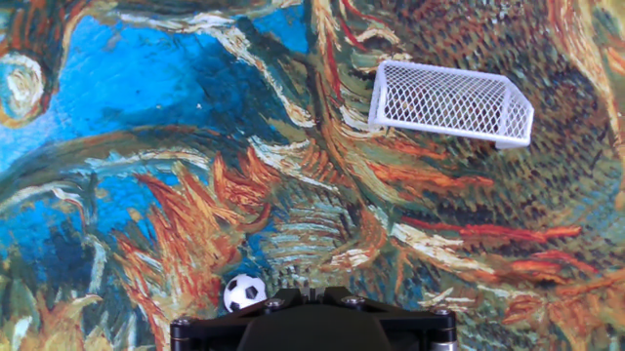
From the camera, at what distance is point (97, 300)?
0.40m

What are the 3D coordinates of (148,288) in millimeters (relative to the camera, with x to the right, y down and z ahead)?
(-149, 95, 395)

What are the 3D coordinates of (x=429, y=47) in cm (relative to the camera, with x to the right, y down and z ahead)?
(9.6, -11.5, 37.7)

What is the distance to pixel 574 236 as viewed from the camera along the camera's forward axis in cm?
38.1

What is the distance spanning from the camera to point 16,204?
39.6cm

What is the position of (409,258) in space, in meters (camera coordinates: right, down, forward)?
(0.082, 0.068, 0.387)

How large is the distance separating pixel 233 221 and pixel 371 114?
0.501ft

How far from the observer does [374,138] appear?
0.38m

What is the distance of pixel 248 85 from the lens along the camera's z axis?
38.5 centimetres

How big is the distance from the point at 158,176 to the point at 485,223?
0.29 meters

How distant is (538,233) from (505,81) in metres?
0.13

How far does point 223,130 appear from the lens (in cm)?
38.9

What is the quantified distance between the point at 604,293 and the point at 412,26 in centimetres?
28.5

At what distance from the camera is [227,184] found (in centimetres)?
38.9

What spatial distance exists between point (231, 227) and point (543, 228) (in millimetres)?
271

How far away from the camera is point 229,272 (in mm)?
392

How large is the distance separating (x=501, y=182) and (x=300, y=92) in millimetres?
191

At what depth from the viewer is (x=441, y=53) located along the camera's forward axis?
0.38m
